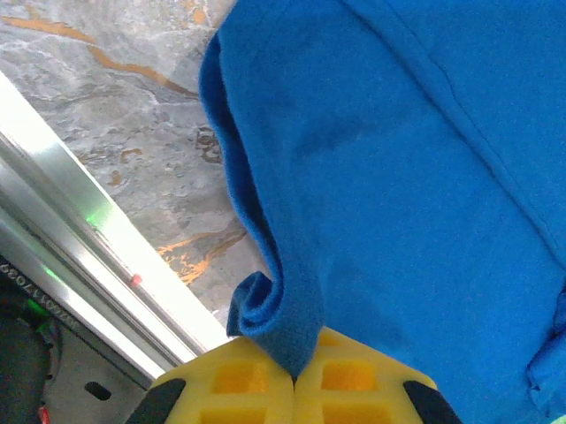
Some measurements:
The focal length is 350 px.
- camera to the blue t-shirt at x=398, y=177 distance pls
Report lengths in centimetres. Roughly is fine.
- about 22 cm
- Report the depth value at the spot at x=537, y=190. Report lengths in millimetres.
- about 276 mm
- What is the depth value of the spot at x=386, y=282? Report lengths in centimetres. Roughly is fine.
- about 24 cm
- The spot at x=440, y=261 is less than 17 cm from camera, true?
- no
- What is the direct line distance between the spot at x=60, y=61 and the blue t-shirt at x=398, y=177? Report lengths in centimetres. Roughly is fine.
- about 18 cm
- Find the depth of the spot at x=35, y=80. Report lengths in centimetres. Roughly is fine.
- about 13 cm
